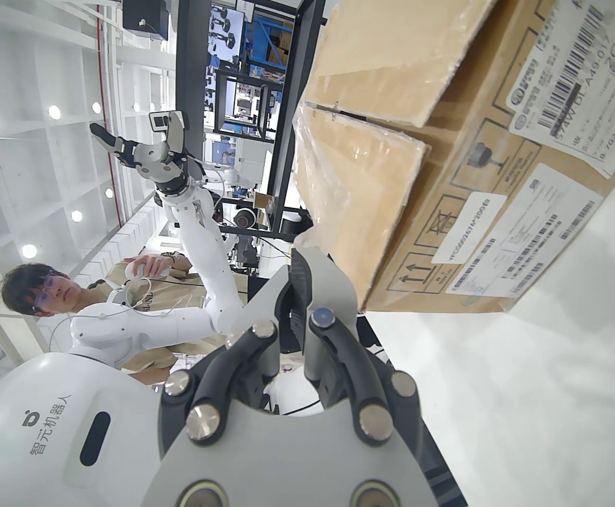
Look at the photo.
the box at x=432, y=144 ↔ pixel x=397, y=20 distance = 9.6 cm.
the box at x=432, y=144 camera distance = 11.8 cm.
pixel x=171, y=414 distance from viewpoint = 6.3 cm.
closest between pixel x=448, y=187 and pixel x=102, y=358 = Pixel x=448, y=187.
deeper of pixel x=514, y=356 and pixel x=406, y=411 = Pixel x=514, y=356.
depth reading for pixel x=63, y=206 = 415.0 cm.
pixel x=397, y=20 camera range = 13.6 cm.
